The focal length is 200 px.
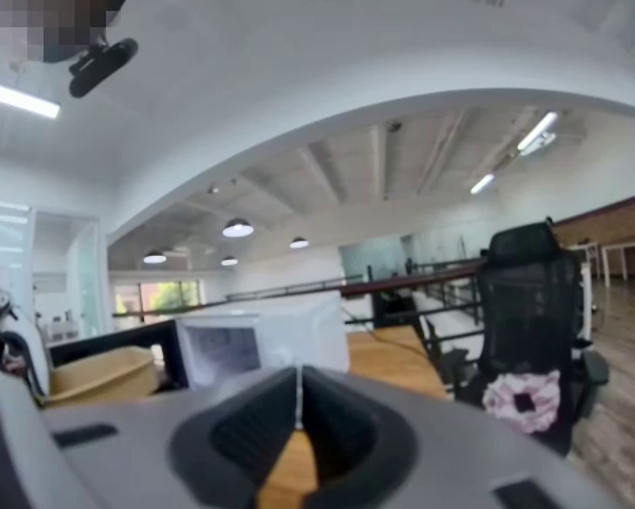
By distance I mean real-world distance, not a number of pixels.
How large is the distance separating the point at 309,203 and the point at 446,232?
3814 millimetres

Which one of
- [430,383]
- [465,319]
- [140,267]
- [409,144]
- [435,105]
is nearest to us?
[430,383]

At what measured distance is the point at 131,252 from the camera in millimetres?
4493

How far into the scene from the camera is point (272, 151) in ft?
5.172

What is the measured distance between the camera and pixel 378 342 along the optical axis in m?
0.808

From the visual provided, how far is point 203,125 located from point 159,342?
210.8 cm

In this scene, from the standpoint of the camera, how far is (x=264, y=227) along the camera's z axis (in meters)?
6.201

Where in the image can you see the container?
(104, 373)

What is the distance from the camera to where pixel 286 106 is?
4.659 feet

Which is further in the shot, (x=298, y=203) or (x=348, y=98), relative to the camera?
(x=298, y=203)

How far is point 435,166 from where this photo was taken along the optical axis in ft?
14.446

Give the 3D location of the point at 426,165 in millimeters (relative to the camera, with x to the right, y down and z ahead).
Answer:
(2757, -2250, 4696)

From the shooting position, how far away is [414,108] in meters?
1.278

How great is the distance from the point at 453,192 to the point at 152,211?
6.378m

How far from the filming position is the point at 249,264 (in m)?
6.122

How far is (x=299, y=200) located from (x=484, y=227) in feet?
16.581

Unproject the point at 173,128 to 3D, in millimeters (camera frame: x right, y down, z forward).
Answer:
(-1646, -1502, 1851)

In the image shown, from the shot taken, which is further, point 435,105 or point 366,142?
point 366,142
